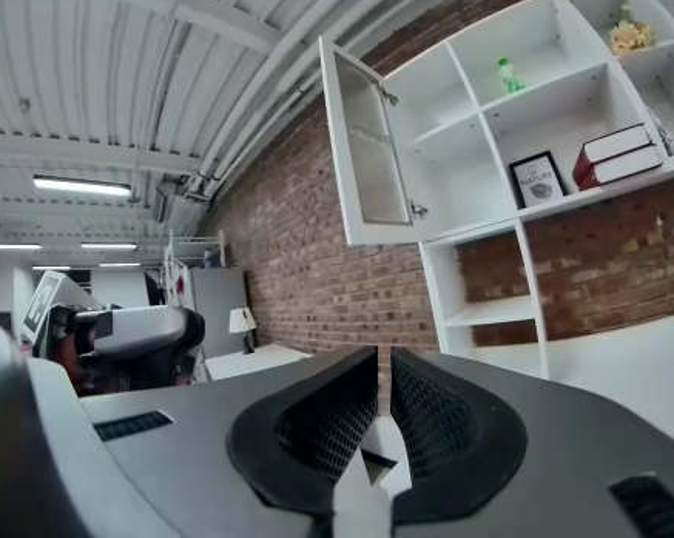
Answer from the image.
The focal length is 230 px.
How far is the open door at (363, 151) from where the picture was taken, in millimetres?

Around 545 millimetres.

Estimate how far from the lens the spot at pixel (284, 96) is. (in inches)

Around 56.7 inches.

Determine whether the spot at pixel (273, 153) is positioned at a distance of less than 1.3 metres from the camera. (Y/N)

N.

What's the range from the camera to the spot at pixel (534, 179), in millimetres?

Around 542 millimetres.

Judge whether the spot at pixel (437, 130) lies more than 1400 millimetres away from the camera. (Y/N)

N.

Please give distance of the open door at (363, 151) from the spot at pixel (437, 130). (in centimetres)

Around 26.2 centimetres.

